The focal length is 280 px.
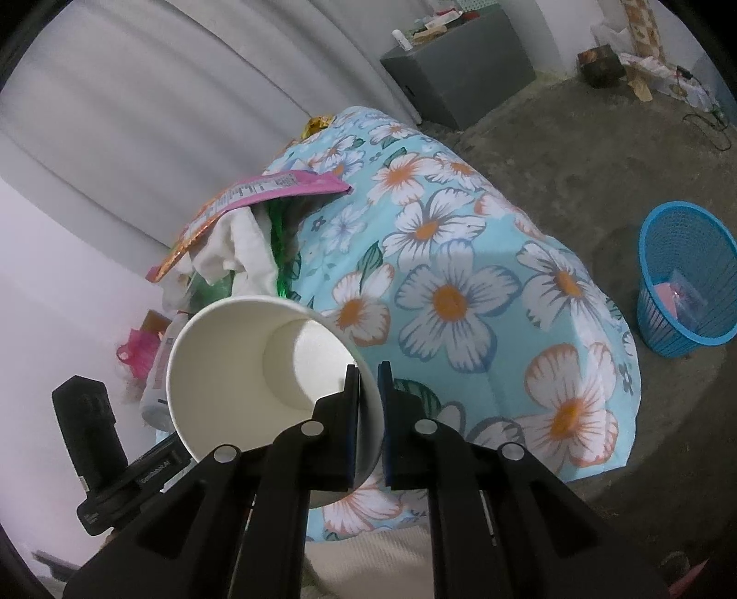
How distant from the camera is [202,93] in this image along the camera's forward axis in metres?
0.721

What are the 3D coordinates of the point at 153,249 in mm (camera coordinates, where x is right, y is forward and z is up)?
(-1012, 1067, 263)

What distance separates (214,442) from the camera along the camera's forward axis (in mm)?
109

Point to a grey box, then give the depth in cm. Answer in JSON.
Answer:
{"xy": [455, 78], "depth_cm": 78.1}

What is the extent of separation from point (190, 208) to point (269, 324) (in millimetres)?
1240

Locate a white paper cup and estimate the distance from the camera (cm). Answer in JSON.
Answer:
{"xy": [258, 368], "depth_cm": 14.4}

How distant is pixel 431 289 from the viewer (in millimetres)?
148

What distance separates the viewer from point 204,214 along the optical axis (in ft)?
0.733

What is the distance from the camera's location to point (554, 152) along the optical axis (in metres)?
0.653

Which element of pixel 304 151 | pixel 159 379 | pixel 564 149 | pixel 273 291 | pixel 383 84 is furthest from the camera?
pixel 383 84

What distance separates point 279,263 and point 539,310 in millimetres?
201

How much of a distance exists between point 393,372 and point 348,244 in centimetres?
11.0

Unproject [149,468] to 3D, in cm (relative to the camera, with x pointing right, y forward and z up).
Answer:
(-13.2, 11.3, -10.0)

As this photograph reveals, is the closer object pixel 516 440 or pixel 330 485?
pixel 330 485

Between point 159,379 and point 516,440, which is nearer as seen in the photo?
point 516,440

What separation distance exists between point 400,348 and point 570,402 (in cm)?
8.8

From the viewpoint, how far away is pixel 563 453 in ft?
0.281

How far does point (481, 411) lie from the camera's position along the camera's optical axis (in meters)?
0.106

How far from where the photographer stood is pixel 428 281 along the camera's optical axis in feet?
0.498
